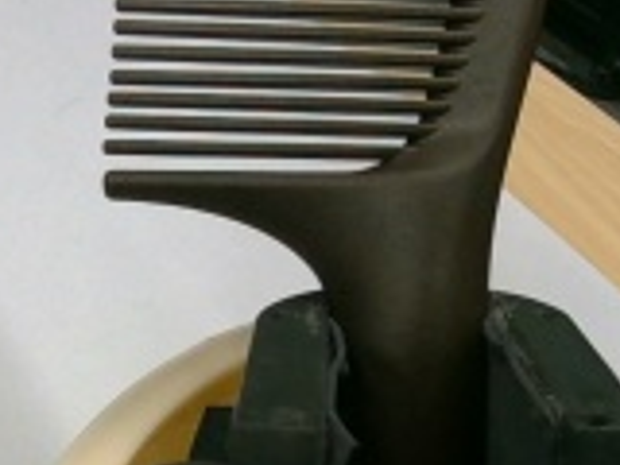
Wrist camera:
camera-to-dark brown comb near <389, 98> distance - 0.098 meters
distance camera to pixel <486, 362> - 0.096 meters
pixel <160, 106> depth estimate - 0.099 meters
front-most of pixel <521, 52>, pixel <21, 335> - pixel <521, 52>
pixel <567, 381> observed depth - 0.081 meters
